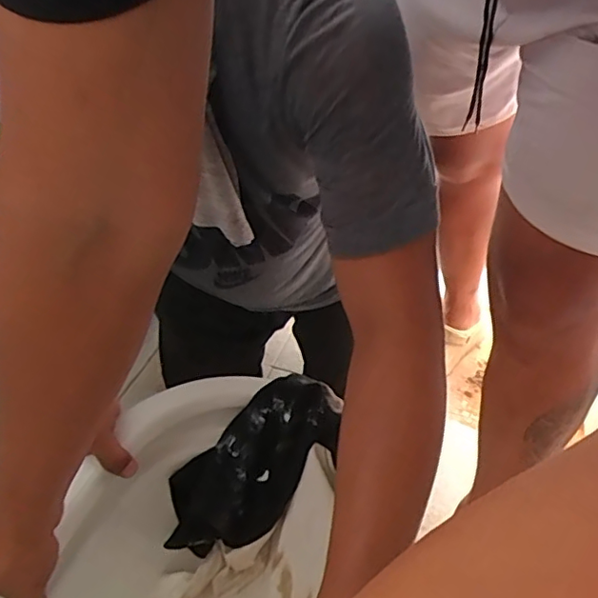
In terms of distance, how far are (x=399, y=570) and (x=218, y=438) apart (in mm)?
463

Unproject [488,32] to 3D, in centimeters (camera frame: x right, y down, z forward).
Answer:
(16.9, -23.7, 49.1)

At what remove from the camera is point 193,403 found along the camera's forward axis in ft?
1.931

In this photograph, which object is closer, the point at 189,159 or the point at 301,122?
the point at 189,159

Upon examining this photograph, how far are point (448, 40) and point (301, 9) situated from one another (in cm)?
22.0

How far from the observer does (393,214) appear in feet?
1.415

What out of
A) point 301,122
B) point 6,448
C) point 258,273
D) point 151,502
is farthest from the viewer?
point 258,273

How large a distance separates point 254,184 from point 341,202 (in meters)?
0.140

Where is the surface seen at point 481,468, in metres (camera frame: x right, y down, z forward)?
(0.235, 0.219, 0.711)

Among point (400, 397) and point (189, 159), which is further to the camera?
point (400, 397)

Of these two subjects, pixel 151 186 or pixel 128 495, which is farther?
pixel 128 495

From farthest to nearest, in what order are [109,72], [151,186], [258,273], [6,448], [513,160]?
1. [258,273]
2. [513,160]
3. [6,448]
4. [151,186]
5. [109,72]

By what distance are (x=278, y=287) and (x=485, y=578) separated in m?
0.605

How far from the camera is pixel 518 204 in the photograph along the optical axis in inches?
19.71

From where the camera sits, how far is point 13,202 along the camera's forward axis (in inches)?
10.00

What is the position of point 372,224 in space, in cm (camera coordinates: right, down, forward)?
(5.7, -5.8, 43.0)

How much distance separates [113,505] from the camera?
1.844 feet

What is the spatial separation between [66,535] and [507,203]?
0.515 meters

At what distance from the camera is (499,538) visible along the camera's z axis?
0.482 ft

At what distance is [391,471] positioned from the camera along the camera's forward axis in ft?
1.340

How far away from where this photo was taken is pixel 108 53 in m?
0.212

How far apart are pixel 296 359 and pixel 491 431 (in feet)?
1.819

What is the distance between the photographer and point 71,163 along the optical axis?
24.0 cm
